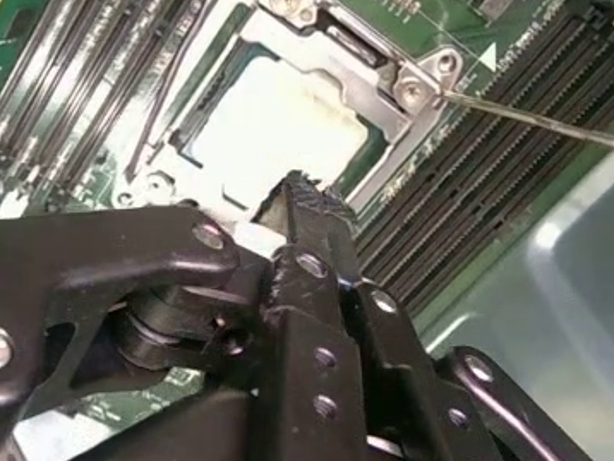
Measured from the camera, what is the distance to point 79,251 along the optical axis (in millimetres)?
90

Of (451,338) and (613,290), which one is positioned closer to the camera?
(613,290)

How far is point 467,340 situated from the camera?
0.238 meters

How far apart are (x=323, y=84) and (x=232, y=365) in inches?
4.55

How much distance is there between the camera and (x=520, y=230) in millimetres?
238

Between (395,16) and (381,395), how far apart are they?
13.1cm

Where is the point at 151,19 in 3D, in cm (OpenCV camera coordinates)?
(-4.4, -6.0, 19.3)

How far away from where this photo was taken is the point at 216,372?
0.111m

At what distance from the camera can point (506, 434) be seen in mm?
109

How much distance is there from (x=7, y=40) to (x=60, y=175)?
49 mm

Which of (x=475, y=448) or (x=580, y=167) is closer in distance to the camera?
(x=475, y=448)

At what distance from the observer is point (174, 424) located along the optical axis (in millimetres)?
76

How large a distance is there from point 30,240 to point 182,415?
31mm

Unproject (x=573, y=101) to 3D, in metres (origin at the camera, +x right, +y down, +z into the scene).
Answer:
(0.081, -0.039, 0.214)

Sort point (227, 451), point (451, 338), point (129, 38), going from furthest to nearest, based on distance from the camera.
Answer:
point (451, 338) > point (129, 38) > point (227, 451)

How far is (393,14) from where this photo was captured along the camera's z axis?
200 mm

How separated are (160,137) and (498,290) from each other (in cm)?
12.5

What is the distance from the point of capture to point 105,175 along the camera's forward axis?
8.55 inches

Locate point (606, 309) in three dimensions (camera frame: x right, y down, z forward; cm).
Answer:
(8.5, 2.3, 19.9)

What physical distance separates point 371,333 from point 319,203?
51 millimetres

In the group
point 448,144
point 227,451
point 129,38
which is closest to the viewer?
point 227,451

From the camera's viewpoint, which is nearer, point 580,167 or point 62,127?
point 62,127

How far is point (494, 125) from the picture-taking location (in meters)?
0.218
